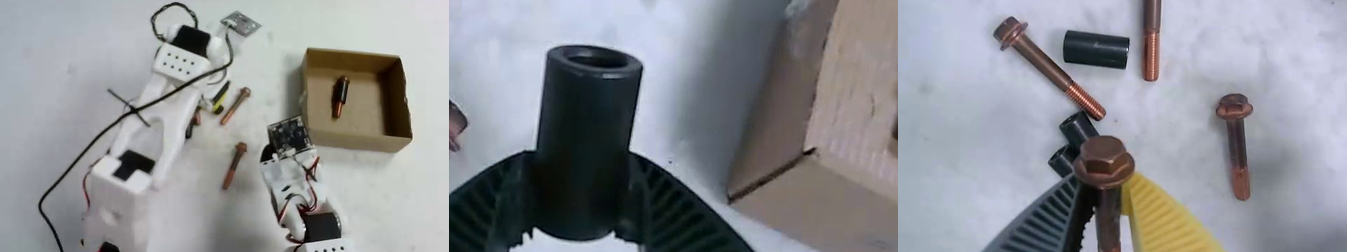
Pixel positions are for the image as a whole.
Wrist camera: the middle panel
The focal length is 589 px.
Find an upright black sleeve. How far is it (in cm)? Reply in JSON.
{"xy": [589, 108], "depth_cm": 10.5}
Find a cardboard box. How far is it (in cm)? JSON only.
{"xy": [855, 148], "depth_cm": 20.5}
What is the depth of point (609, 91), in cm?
10.5
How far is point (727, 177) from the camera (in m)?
0.19
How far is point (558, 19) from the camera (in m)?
0.21
